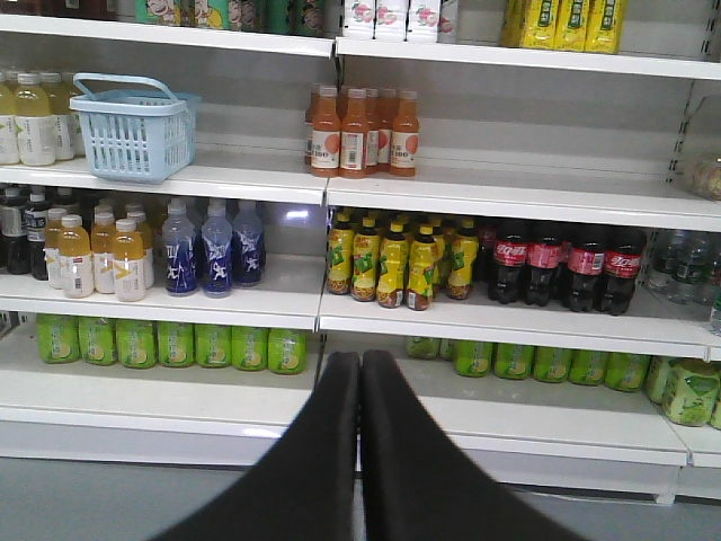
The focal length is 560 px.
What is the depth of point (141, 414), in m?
1.296
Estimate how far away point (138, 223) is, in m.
1.272
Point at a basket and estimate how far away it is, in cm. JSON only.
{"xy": [130, 129], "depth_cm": 107.4}
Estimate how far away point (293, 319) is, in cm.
115.3
